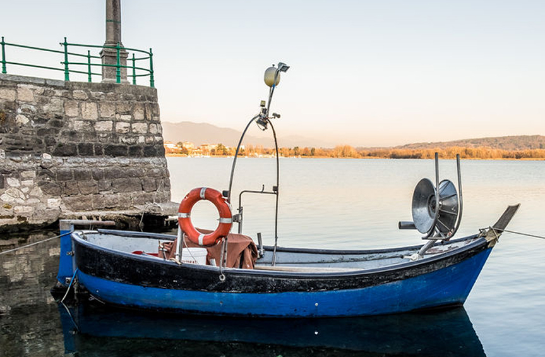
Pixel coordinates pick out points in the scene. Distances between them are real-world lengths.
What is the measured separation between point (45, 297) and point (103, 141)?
602 centimetres

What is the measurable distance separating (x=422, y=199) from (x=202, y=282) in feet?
10.7

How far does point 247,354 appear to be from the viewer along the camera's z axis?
5887 mm

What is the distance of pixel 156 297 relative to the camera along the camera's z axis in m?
6.85

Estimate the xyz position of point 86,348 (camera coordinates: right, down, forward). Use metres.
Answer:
(-2.09, 1.91, 5.98)

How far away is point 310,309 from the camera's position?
673cm

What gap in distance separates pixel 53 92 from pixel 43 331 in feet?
24.4

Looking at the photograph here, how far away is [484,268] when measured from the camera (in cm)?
1051

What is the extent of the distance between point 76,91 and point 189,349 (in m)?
8.55

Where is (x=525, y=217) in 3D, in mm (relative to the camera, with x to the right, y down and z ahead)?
(8961, 1363, 18812)

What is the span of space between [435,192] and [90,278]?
4.77 m

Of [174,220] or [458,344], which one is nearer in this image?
[458,344]

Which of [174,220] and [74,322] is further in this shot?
[174,220]

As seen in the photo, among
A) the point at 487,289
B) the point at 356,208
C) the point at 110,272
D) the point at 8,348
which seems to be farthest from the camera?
the point at 356,208

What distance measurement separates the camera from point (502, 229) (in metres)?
6.54

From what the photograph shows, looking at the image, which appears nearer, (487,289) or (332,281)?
(332,281)

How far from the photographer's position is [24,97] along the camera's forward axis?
11.9 m

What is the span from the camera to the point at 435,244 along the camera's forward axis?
7.88m

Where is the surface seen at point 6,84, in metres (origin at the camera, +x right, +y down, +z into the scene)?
(-5.84, -2.07, 11.68)

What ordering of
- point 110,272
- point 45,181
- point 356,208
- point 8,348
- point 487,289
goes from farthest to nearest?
point 356,208 > point 45,181 > point 487,289 > point 110,272 > point 8,348

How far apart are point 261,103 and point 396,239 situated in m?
8.19

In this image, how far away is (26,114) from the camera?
472 inches

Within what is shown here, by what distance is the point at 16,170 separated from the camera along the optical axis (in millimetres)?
11820
